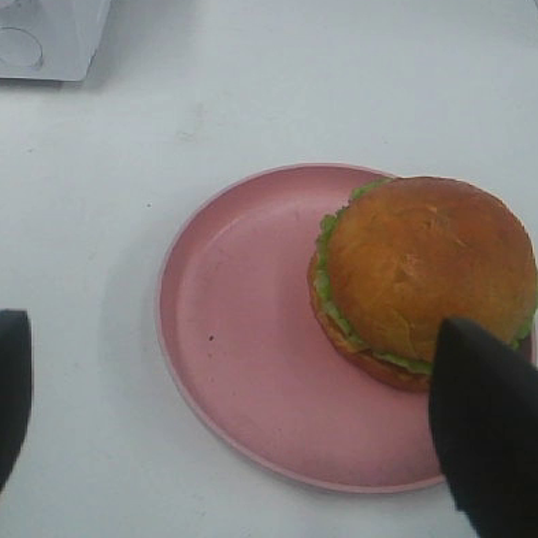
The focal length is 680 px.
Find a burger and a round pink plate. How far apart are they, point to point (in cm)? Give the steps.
Burger: at (420, 251), depth ≈ 31.2 cm
Round pink plate: at (256, 367), depth ≈ 36.9 cm
Difference across the image ≈ 10.0 cm
Depth difference = 36.9 − 31.2 = 5.7 cm
Total distance = √(difference across the image² + depth difference²) = √(10.0² + 5.7²) = 11.5 cm
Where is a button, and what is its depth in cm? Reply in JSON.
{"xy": [15, 45], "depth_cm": 49.7}
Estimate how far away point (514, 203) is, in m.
0.464
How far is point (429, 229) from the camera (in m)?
0.317
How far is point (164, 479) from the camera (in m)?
0.337
